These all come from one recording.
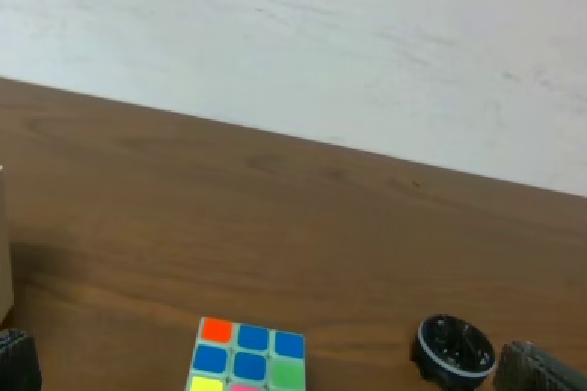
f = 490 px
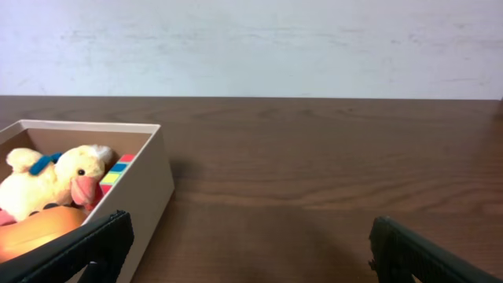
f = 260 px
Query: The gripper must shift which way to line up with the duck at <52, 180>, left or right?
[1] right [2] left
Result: 2
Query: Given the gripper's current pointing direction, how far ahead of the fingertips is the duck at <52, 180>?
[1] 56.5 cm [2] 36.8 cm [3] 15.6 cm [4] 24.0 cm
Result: 3
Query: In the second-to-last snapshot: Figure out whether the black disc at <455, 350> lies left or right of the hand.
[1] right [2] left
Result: 1
